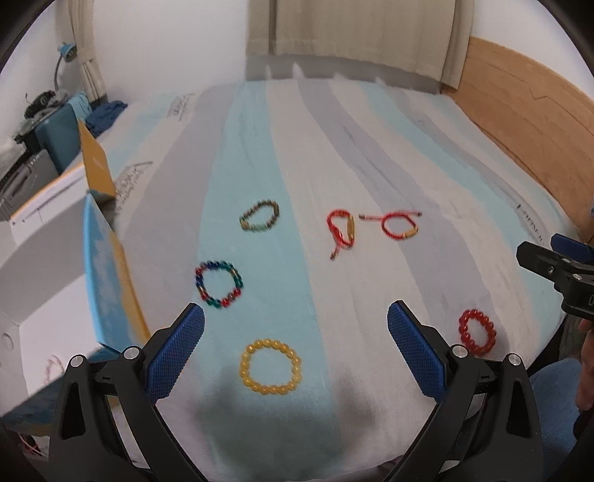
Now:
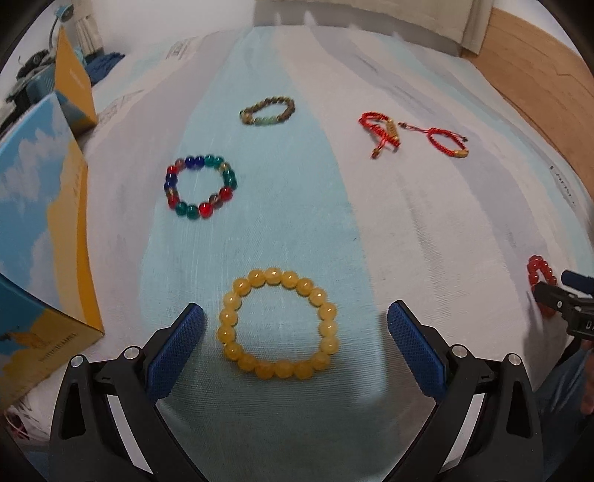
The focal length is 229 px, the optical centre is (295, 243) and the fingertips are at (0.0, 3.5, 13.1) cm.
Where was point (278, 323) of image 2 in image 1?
[270, 367]
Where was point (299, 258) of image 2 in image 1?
[281, 332]
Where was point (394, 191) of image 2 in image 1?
[343, 286]
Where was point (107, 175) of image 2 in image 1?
[148, 266]
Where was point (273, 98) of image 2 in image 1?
[262, 202]
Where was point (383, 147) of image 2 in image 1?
[339, 248]
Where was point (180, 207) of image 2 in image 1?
[209, 300]
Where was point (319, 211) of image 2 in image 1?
[294, 302]
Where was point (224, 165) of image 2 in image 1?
[234, 271]
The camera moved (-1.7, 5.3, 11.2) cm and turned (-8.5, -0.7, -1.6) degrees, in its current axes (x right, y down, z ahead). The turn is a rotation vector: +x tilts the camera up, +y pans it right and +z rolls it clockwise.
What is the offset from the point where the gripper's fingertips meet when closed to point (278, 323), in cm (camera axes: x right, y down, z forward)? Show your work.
Match in image 1: (270, 367)
Lens distortion: too large to triangulate
Depth by eye ~ 11.8 cm
Right of the camera ~ -0.9 cm
Down from the camera ~ 4.3 cm
From the fingertips = (right, down, depth) - fingertips = (-0.9, 4.3, 11.8) - (0.0, 3.5, 13.1) = (-0.9, 0.8, -1.3) cm
Would the fingertips close on that exact spot? yes
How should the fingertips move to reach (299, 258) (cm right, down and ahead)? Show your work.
Match in image 1: (281, 332)
Lens distortion: too large to triangulate
Depth by eye ~ 13.7 cm
Right of the camera = (x - centre x) * depth / focal length = (299 - 295) * 13.7 / 229 = 0.2 cm
Down from the camera = (y - centre y) * depth / focal length = (258 - 243) * 13.7 / 229 = 0.9 cm
From the fingertips = (right, down, depth) - fingertips = (0.2, 0.9, 13.7) - (0.0, 3.5, 13.1) = (0.2, -2.6, 0.6) cm
Would the fingertips close on that exact spot? no
